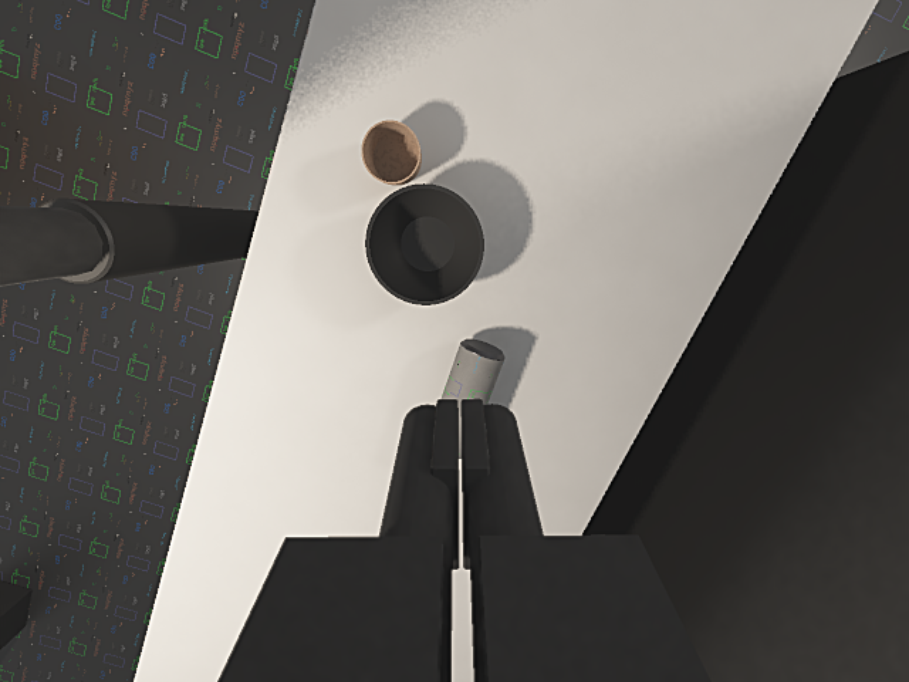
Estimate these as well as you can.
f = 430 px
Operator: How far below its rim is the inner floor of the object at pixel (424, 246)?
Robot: 50 millimetres
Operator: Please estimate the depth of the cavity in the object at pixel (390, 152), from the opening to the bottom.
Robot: 42 millimetres
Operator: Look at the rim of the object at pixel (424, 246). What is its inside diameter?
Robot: 110 millimetres
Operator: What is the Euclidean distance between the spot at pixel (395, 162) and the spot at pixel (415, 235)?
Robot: 77 millimetres
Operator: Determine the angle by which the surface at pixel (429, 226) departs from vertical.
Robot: 90°
